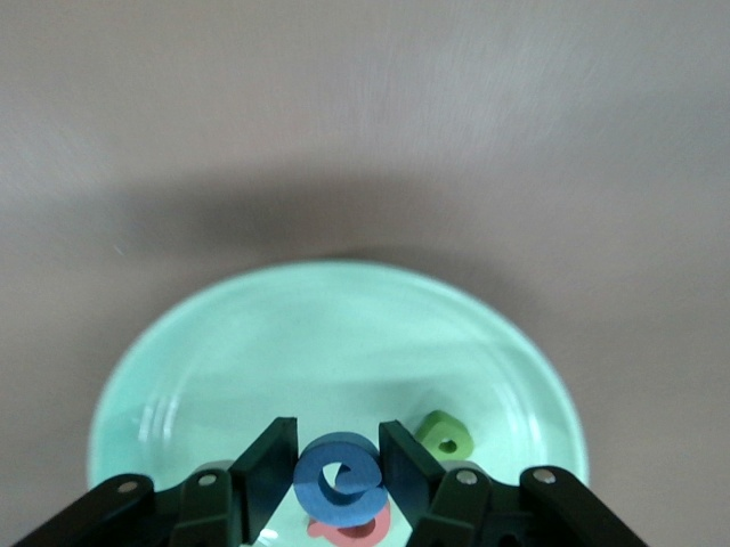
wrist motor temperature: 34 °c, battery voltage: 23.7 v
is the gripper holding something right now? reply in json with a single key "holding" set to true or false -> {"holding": true}
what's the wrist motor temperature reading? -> 34 °c
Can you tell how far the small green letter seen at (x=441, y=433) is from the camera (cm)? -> The camera is separated from the small green letter seen at (x=441, y=433) by 18.6 centimeters.
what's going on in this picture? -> a black two-fingered gripper is holding a blue curled foam piece over a pale green plate that has a green piece and a pink piece on it, all on a smooth greyish surface.
